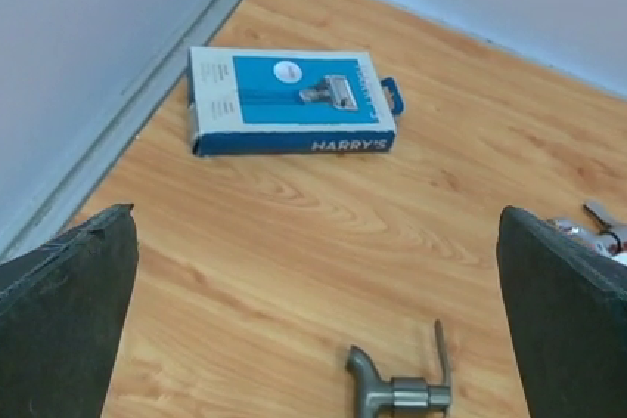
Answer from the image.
Q: Suppose someone exchanges the positions of the blue package near (278,101) and the grey faucet near (404,395); where would the blue package near (278,101) sit relative to the grey faucet near (404,395) in the photo, left or right?
A: right
Q: Would pushing the grey faucet near (404,395) away from the blue package near (278,101) send it rightward in this image?
A: yes
